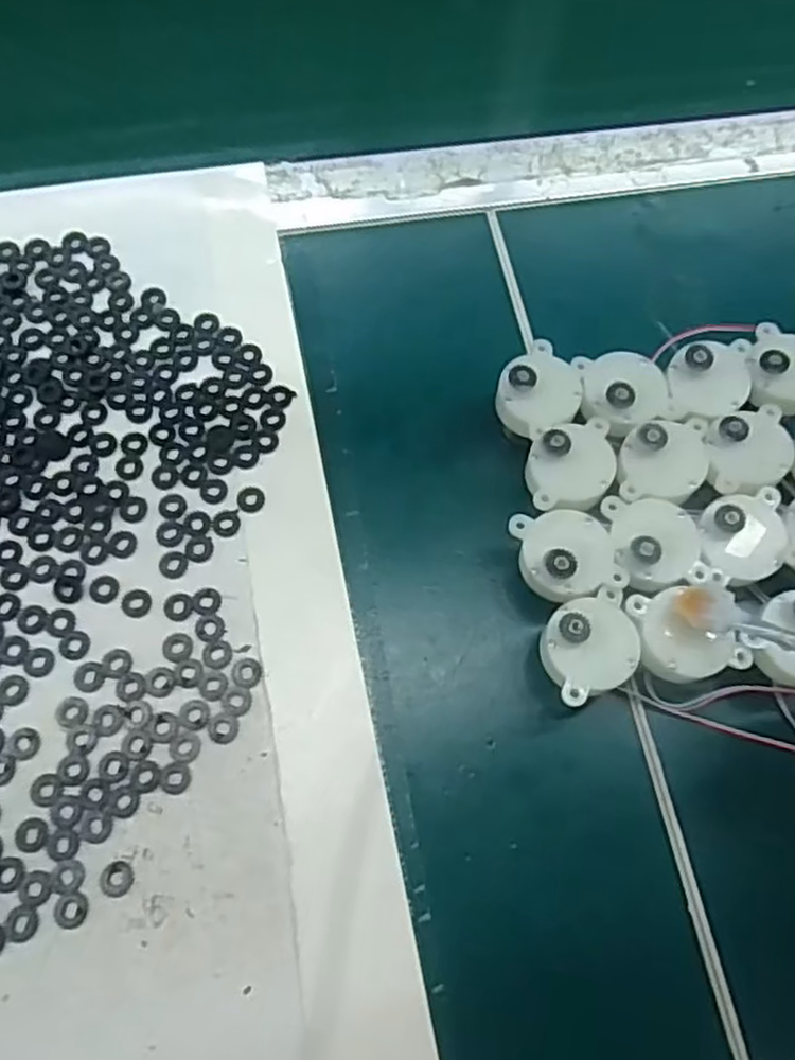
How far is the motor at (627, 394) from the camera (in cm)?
30.6
